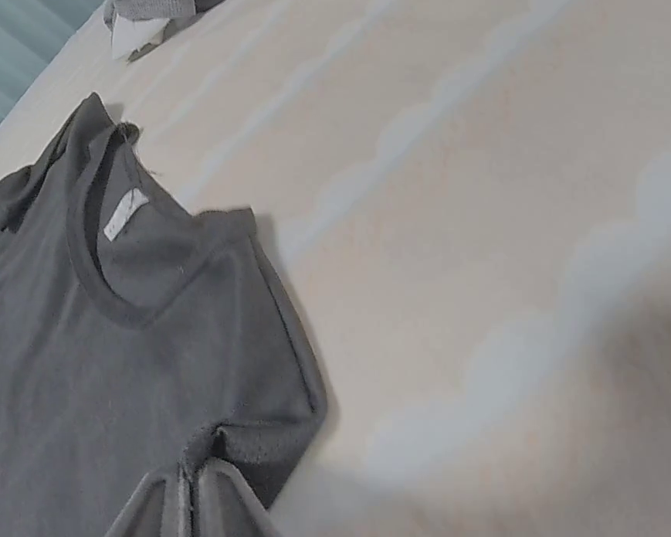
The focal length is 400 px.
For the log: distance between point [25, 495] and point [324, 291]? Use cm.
16.3 cm.
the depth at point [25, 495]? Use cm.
12.9 cm.
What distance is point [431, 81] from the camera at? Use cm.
14.6 cm.
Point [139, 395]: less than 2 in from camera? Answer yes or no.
No.
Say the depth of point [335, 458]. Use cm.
9.9 cm.
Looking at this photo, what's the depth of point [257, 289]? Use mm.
127 mm.
